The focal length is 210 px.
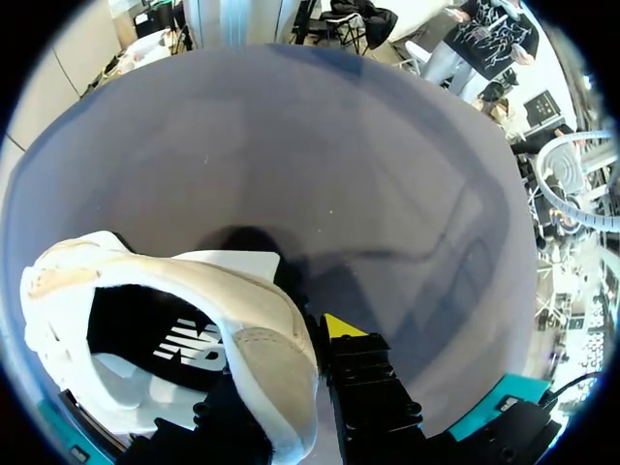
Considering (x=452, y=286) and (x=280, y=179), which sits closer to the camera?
(x=280, y=179)

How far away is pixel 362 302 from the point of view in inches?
6.48

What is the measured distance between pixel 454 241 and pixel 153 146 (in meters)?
0.35

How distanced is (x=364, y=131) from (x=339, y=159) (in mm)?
55

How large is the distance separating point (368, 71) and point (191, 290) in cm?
34.3

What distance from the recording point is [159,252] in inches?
5.33

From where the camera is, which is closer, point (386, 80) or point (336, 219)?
point (336, 219)

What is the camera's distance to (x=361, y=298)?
165 millimetres

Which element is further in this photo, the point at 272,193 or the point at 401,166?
the point at 401,166

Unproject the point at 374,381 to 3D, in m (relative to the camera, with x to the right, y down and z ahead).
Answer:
(0.025, 0.056, 0.062)

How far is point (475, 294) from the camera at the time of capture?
200mm

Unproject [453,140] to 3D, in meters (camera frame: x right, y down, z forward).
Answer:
(0.232, -0.154, 0.240)

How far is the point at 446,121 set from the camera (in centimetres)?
24.7

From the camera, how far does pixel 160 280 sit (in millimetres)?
70

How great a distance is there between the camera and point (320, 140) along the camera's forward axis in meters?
0.18

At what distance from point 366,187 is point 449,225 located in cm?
11.9

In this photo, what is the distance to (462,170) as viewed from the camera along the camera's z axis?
0.23 m
